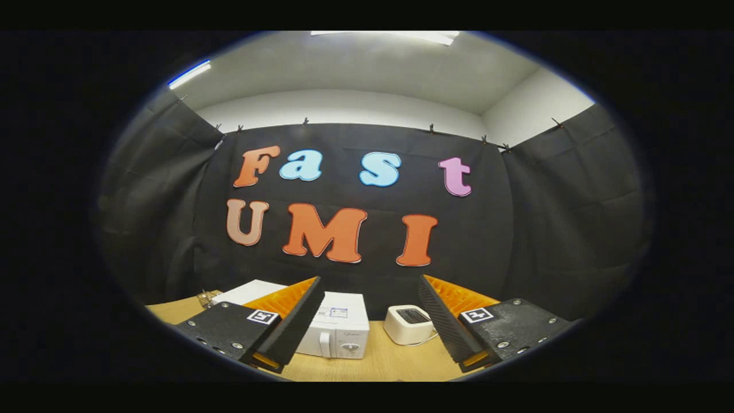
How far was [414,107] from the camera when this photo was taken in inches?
51.63

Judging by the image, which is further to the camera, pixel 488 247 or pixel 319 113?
pixel 319 113

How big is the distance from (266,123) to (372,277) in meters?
1.521

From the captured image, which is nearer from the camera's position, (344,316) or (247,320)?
(247,320)

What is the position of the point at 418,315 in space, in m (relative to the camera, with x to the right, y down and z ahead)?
(0.175, 0.440, 0.600)

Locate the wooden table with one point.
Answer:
(384,361)

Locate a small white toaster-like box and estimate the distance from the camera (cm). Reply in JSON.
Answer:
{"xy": [408, 324], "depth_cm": 50.6}

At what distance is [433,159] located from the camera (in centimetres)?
91.8

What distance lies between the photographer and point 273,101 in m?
1.247

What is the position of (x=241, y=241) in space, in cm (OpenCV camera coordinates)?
(-68.5, 16.3, 80.4)

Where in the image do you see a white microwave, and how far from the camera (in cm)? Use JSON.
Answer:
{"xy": [338, 332], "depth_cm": 33.0}

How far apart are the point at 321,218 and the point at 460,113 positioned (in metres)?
1.595

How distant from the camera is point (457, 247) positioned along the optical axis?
823 mm

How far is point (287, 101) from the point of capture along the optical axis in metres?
1.253

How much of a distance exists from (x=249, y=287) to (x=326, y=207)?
51.8cm

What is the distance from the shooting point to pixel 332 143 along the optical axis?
915 mm

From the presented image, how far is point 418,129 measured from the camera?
3.148 feet

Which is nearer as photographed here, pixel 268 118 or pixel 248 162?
pixel 248 162

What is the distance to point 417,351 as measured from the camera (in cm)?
46.4

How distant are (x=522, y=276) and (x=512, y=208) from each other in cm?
45.1
